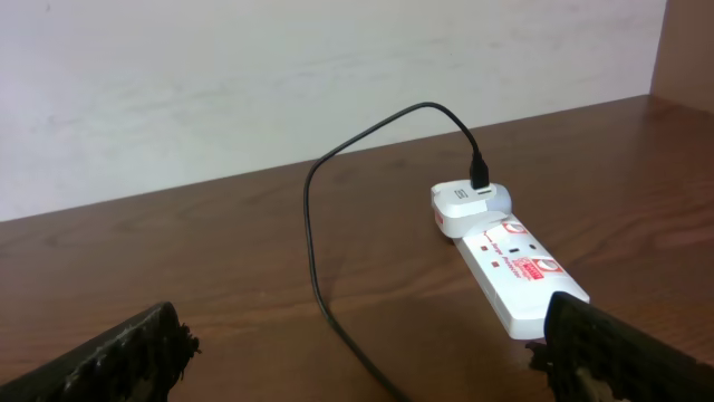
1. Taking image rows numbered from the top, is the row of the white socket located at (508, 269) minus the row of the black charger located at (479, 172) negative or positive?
Positive.
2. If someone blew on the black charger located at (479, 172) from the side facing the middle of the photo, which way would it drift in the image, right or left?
Right.
